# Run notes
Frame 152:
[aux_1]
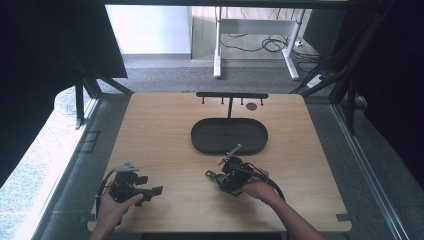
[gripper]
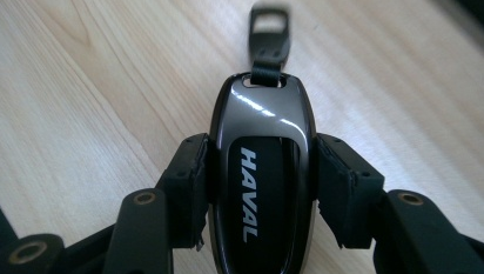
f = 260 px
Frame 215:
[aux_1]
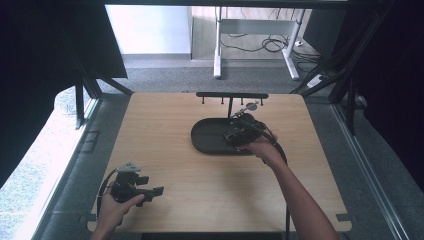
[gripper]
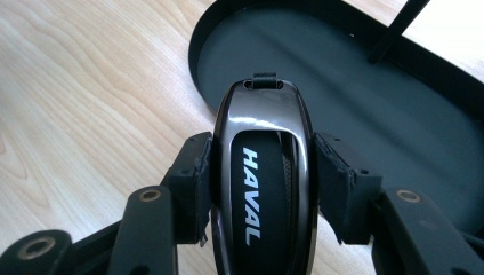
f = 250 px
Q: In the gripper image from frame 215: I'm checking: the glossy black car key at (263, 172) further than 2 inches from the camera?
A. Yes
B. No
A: A
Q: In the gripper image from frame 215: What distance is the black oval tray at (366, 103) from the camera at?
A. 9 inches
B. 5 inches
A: A
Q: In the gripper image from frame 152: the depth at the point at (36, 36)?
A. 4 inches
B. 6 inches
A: B
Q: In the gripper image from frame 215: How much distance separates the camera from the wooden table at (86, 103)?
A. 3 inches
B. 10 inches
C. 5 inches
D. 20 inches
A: B
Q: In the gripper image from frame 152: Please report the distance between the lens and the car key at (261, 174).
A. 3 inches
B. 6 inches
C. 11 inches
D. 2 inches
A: A
